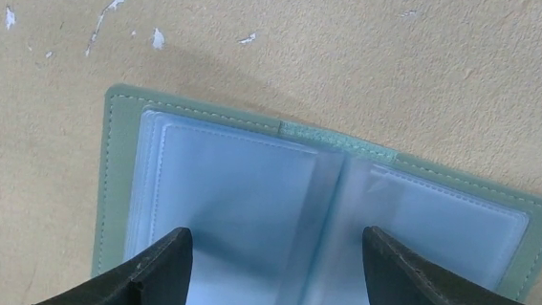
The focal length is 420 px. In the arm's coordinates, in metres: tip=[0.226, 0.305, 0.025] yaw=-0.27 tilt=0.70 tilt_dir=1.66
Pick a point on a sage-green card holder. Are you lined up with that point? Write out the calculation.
Sage-green card holder: at (274, 185)
Going straight down, the gripper lands at: (286, 225)
Error right in the image ~ -0.004 m
Error up in the image ~ 0.015 m
Image right, in the arm's axes = (cos(yaw), sin(yaw)) = (cos(-0.27), sin(-0.27)) = (0.964, -0.267)
Image up, in the arm's axes = (-sin(yaw), cos(yaw)) = (0.267, 0.964)
Move = error right * image right + error up * image up = -0.004 * (0.964, -0.267) + 0.015 * (0.267, 0.964) = (0.000, 0.016) m
New position = tip + move = (0.226, 0.305) + (0.000, 0.016) = (0.226, 0.321) m
Length of the move = sqrt(0.000**2 + 0.016**2) = 0.016 m
Lined up (within 0.02 m)? 0.016 < 0.02, so yes
